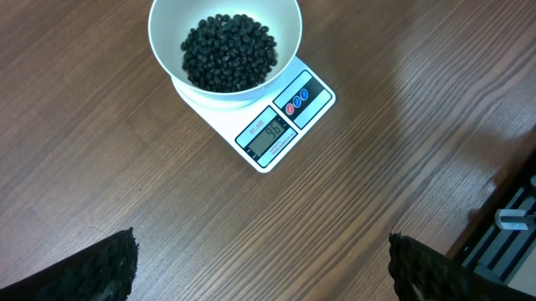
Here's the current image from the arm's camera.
(1) Tell me whether the jaws would still fall short of the scale located at (x=280, y=125) once pushed 20 cm along their axis.
1) No 2) Yes
Solution: 2
(2) Would the gripper still be short of the bowl located at (x=159, y=34) after advancing 10 cm in the direction it points?
1) Yes 2) No
Solution: 1
(3) What is the remaining forward travel for the fingers to reach the beans located at (x=228, y=52)?
1) 28.9 cm 2) 41.1 cm 3) 20.3 cm
Solution: 1
(4) Based on the hand-eye camera, up or down to aim at the bowl located at (x=159, y=34)?
1) up 2) down
Solution: 1
(5) how do i move the hand so it points straight at the beans located at (x=228, y=52), left/right and up/down
1) 5.1 cm to the right and 3.4 cm up 2) 5.1 cm to the left and 3.4 cm up 3) 5.1 cm to the left and 3.4 cm down 4) 5.1 cm to the right and 3.4 cm down
Solution: 2
(6) is the scale located at (x=280, y=125) left of the jaws
1) Yes 2) No
Solution: 2
